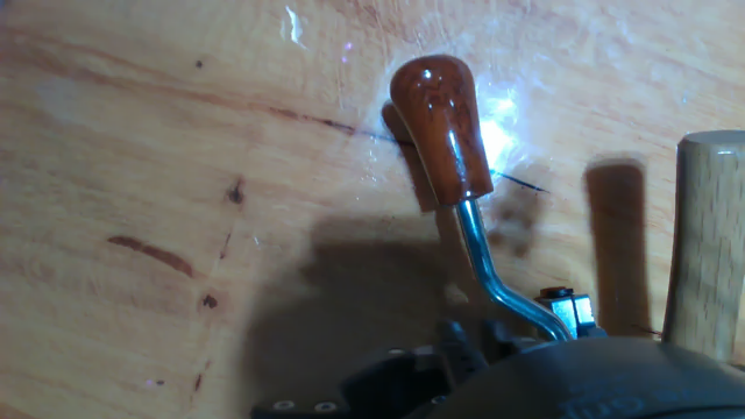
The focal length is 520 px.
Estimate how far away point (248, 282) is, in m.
0.353
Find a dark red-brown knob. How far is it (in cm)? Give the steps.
Position in the image: (433, 92)
Opposite edges: (426, 57), (453, 204)
Span in pixels = sqrt((453 - 426)^2 + (204 - 57)^2) = 149 px
Real span: about 7.2 cm
Depth = focal length * real span / span in pixels = 520 * 7.2 / 149 = 25.1 cm
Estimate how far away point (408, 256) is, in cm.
34.1
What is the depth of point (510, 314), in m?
0.334
